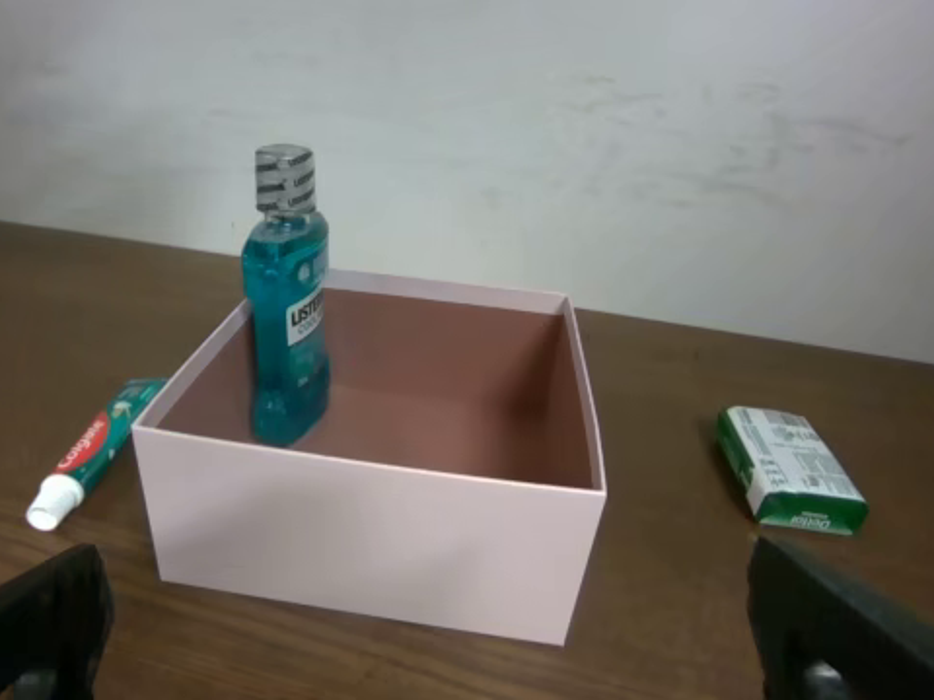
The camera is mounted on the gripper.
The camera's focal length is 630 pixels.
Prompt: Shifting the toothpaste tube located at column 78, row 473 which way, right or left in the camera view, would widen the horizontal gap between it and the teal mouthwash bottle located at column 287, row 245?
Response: left

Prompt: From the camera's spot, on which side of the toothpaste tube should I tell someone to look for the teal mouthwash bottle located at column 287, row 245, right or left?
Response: right

